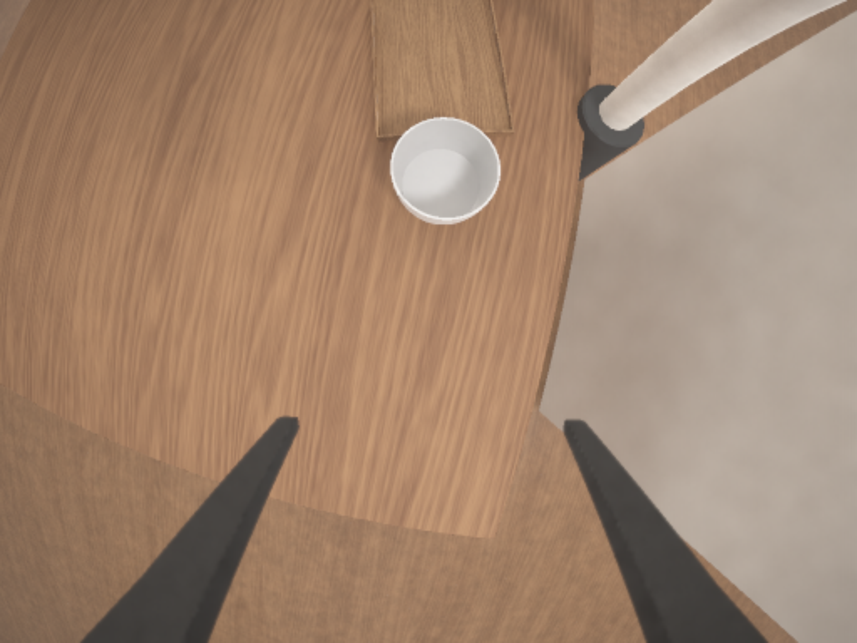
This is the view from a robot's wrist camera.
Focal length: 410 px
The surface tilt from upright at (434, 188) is 90 degrees.
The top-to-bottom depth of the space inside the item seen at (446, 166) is 6.6 centimeters.
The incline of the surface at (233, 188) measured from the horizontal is 0 degrees.
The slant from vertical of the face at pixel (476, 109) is 90 degrees.
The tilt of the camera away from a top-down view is 4 degrees.
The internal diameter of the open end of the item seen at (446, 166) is 10.3 centimeters.
